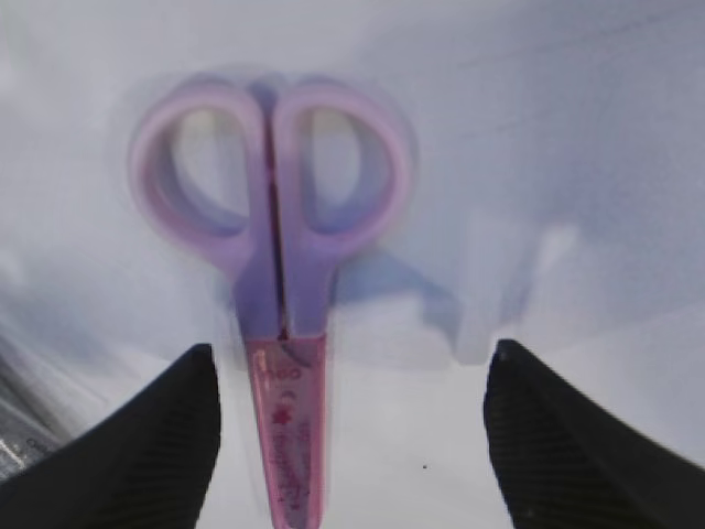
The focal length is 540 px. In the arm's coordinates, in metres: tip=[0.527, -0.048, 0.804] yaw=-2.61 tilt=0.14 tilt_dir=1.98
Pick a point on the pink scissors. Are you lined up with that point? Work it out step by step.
Pink scissors: at (278, 287)
Where the gripper would land: (349, 334)
Offset right in the image ≈ -0.015 m
Offset up in the image ≈ 0.017 m
Image right, in the arm's axes = (cos(yaw), sin(yaw)) = (cos(-2.61), sin(-2.61)) = (-0.862, -0.507)
Image up, in the arm's axes = (-sin(yaw), cos(yaw)) = (0.507, -0.862)
Move = offset right * image right + offset up * image up = -0.015 * (-0.862, -0.507) + 0.017 * (0.507, -0.862) = (0.022, -0.007) m
Goal = tip + move = (0.527, -0.048) + (0.022, -0.007) = (0.549, -0.055) m
Distance to move = sqrt(0.022^2 + (-0.007)^2) = 0.023 m
Lined up (within 0.02 m)? 0.023 >= 0.02, so no
